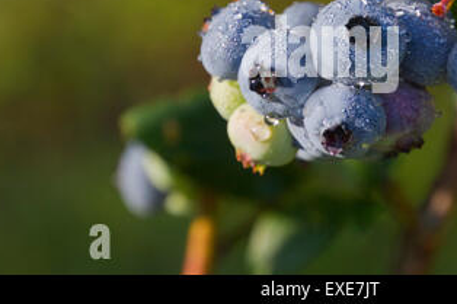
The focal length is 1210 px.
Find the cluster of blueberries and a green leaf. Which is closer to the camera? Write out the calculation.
Cluster of blueberries: at (352, 96), depth ≈ 15.9 cm
Green leaf: at (200, 146), depth ≈ 24.1 cm
Compare the depths: 15.9 < 24.1
Answer: cluster of blueberries
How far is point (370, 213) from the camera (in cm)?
25.9
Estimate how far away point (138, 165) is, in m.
0.255
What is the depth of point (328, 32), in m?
0.157
